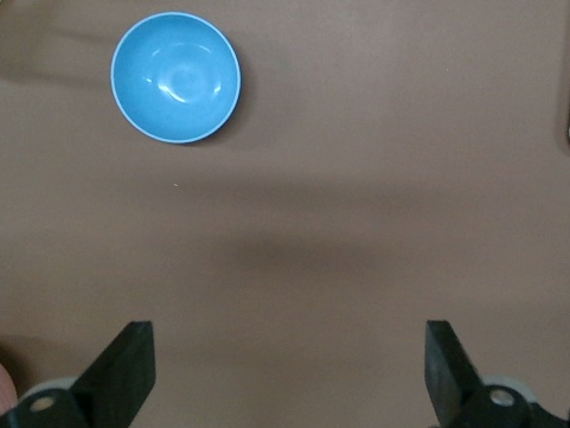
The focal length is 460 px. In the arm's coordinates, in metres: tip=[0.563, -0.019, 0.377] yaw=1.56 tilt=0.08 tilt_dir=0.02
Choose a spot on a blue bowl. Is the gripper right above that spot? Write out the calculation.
Blue bowl: pixel (175, 69)
Spot straight below the gripper: (310, 156)
Gap right in the image ≈ -0.148 m
Gap up in the image ≈ 0.103 m
Image right, in the arm's axes = (cos(yaw), sin(yaw)) = (cos(1.56), sin(1.56)) = (0.011, 1.000)
Image up, in the arm's axes = (-sin(yaw), cos(yaw)) = (-1.000, 0.011)
Move = gap right × image right + gap up × image up = -0.148 × (0.011, 1.000) + 0.103 × (-1.000, 0.011) = (-0.105, -0.147) m
Goal = tip + move = (0.563, -0.019) + (-0.105, -0.147) = (0.458, -0.166) m
Distance to move = √((-0.105)² + (-0.147)²) = 0.181 m
Lined up (within 0.02 m)? 0.181 ≥ 0.02, so no
